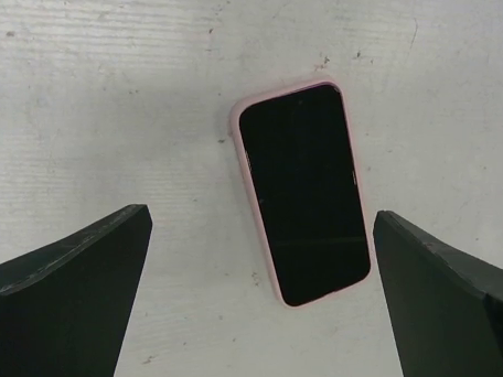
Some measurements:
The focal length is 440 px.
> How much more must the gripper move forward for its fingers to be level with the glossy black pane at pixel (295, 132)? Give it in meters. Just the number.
0.109
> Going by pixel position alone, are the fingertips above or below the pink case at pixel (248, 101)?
below
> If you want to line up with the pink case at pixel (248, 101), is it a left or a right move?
left
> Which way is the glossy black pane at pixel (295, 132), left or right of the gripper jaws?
right
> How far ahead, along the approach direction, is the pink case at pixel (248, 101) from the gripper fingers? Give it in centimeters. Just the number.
11.7
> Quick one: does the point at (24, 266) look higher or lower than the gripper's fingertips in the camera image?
lower
